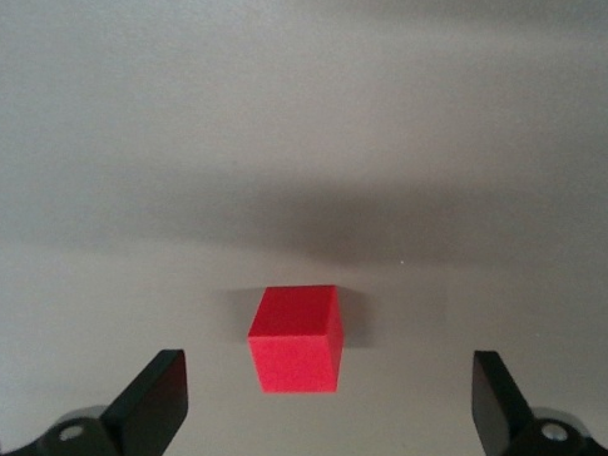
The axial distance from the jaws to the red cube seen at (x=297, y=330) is 1.5 inches.
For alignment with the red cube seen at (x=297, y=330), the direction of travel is left.
